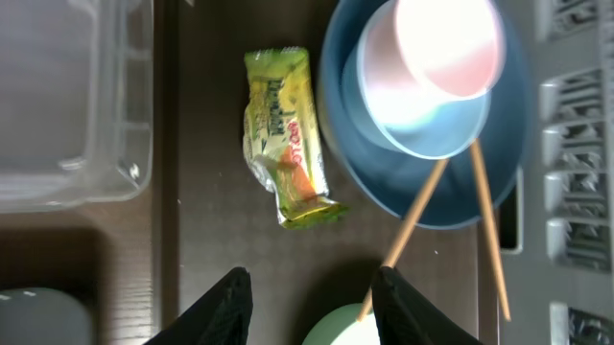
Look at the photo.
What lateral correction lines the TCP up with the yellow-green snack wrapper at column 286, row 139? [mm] 15 mm to the left
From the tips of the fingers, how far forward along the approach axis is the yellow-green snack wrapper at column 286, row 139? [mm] Around 134 mm
